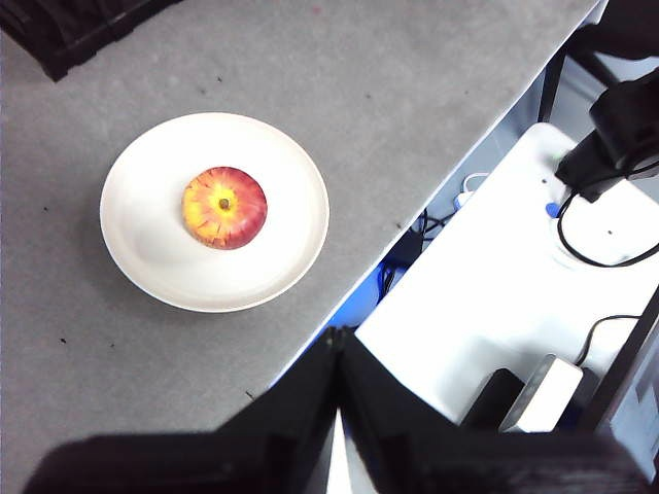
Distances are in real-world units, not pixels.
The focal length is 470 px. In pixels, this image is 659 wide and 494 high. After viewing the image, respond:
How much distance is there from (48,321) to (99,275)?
52mm

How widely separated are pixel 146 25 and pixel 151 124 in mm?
123

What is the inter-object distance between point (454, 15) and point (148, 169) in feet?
1.403

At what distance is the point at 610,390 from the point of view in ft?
1.075

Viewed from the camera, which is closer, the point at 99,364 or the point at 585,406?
the point at 585,406

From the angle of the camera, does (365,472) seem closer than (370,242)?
Yes

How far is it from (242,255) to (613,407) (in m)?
0.315

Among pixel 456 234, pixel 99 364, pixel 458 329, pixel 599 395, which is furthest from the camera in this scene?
pixel 456 234

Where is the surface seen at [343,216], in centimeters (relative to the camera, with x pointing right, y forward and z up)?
(0.6, 47.1, 3.1)

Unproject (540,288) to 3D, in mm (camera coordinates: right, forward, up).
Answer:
(208, 481, -42)

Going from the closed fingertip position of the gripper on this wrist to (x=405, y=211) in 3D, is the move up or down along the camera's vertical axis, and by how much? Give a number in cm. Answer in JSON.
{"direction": "up", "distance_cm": 6.5}

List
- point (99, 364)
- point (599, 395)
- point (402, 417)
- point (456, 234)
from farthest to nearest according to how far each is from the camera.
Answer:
point (456, 234) → point (99, 364) → point (599, 395) → point (402, 417)

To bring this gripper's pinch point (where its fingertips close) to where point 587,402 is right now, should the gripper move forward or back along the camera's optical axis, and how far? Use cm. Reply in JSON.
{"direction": "forward", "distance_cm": 19.6}

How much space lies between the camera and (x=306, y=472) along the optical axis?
0.268 feet

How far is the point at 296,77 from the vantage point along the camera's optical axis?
1.701ft

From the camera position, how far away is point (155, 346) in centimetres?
39.5

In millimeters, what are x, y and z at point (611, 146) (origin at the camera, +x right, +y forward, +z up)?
(255, 438, 94)

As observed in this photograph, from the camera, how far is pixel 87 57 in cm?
47.4

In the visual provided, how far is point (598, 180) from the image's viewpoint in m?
0.499

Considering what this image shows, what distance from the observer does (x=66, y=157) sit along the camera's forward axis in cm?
43.8

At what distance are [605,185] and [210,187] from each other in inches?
16.10

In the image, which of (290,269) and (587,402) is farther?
(290,269)

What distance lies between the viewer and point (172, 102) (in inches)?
18.84

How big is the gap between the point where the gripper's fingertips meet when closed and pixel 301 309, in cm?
30.1

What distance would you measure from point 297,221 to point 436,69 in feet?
0.888

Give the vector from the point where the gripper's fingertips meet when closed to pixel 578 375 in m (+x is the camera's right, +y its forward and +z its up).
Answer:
(0.169, 0.198, -0.063)

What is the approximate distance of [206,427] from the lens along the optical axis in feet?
1.254
